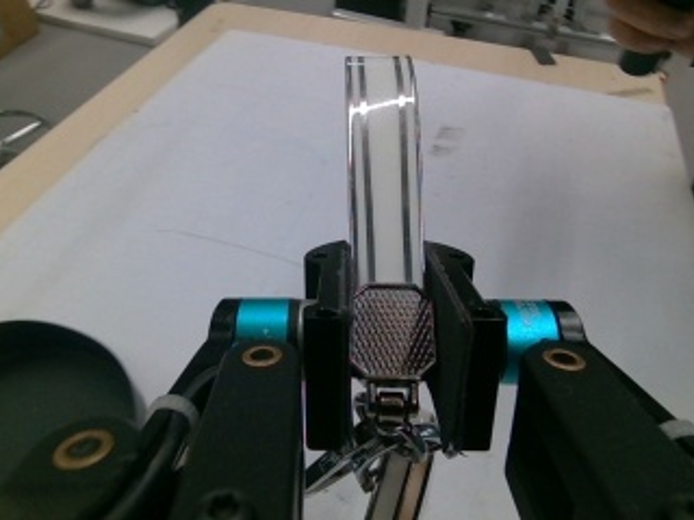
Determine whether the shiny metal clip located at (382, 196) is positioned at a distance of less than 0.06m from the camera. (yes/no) No.
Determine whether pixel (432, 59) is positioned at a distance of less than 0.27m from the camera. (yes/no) No.
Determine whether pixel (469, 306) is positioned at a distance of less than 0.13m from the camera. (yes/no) Yes.
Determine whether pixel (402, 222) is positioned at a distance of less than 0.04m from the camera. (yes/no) No.
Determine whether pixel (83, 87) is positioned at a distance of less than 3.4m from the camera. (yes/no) Yes.
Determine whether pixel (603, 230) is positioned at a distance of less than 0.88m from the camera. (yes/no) Yes.
